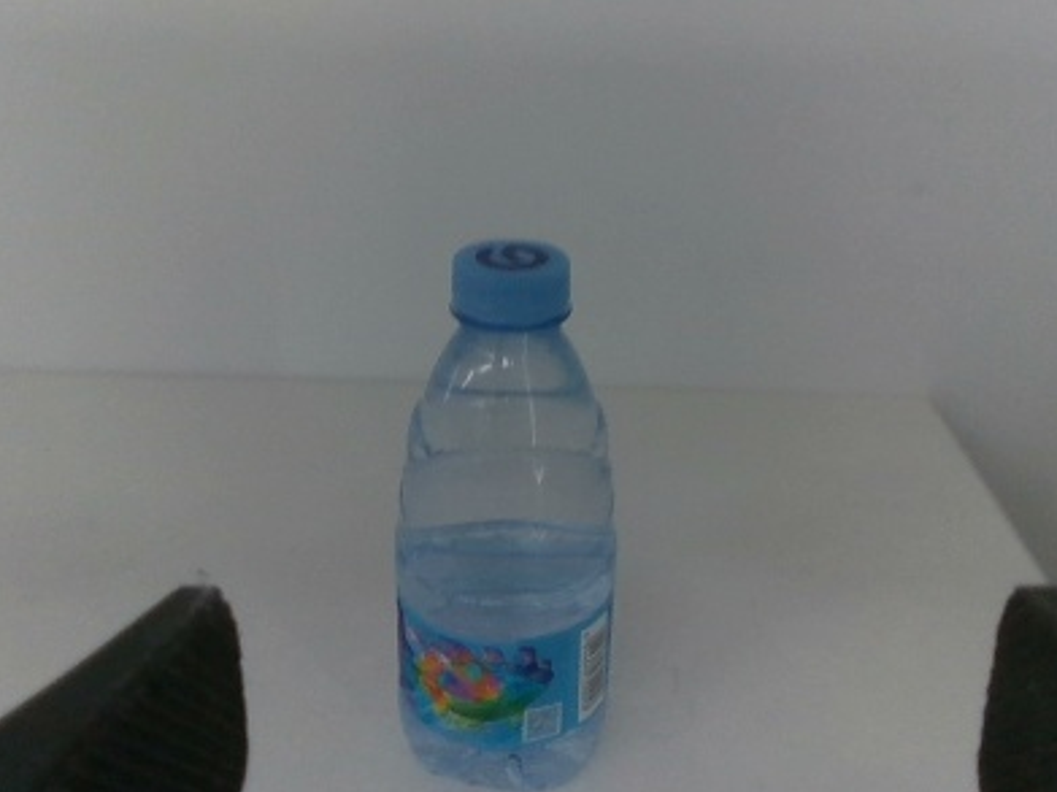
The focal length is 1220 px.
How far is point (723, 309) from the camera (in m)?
0.631
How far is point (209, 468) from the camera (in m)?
0.552
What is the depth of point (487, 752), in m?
0.364
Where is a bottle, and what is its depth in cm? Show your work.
Pixel: (506, 541)
Endpoints: (401, 516), (612, 516)
Size in pixels = 612 - 401 = 211 px
Real size ≈ 6.1 cm
Depth = focal length × real size / size in pixels = 1220 × 6.1 / 211 = 35.3 cm
